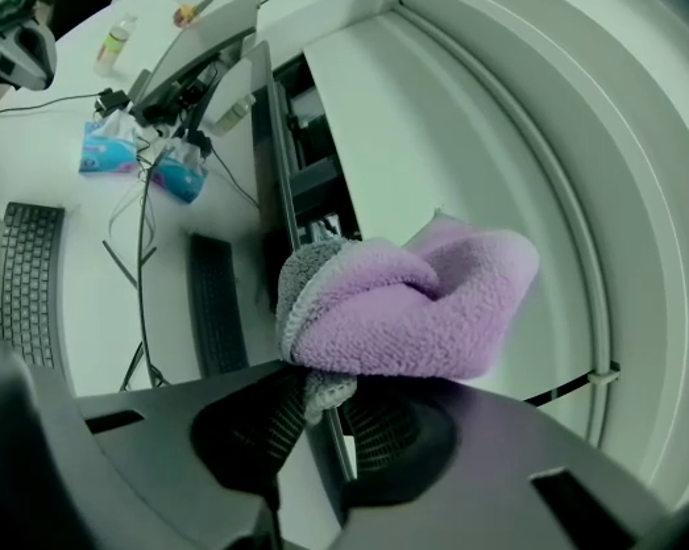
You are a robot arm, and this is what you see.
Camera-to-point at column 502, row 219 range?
About 45.7 centimetres from the camera.
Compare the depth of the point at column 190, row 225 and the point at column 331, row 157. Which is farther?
The point at column 331, row 157 is the more distant one.
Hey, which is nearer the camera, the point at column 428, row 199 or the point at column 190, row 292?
Should be the point at column 190, row 292.
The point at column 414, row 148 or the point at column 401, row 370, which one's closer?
The point at column 401, row 370, I think.
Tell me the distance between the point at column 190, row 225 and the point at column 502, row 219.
89.0 centimetres or so.
